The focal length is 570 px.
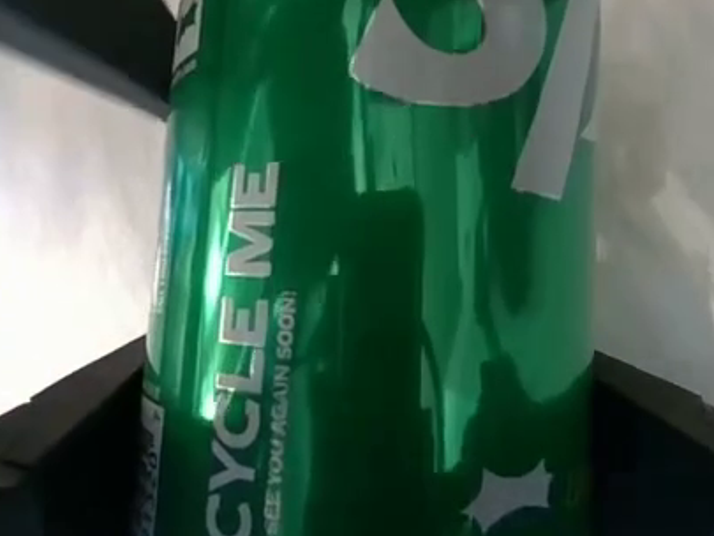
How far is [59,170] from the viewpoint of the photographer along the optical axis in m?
0.141

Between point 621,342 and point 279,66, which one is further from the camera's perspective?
point 621,342

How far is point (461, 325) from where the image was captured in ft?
0.214

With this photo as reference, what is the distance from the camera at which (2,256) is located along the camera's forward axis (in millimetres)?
145

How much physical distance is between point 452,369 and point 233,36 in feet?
0.156

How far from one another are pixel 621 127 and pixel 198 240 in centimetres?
7.7

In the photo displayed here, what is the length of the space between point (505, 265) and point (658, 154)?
51 mm

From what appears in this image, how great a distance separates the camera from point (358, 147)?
0.065 meters

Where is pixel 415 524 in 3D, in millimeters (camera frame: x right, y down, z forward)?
(6, 27, 62)

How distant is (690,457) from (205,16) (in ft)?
0.260

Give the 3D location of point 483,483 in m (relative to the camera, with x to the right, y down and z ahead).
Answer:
(0.014, 0.024, 0.065)

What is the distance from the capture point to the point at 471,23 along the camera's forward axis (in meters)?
0.068

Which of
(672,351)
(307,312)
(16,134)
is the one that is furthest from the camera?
(16,134)

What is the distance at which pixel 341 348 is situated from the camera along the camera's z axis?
6.2 centimetres

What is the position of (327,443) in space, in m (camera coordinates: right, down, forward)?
(-0.003, 0.019, 0.061)

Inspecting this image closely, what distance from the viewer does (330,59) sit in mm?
66

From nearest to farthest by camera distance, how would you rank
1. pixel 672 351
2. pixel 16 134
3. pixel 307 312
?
pixel 307 312, pixel 672 351, pixel 16 134

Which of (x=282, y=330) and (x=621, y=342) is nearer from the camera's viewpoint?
(x=282, y=330)

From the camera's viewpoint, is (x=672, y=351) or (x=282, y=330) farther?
(x=672, y=351)

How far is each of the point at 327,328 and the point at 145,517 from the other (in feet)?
0.109

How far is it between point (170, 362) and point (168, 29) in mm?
55

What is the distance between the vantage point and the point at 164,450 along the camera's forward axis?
0.067m

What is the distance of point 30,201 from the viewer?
0.471 feet
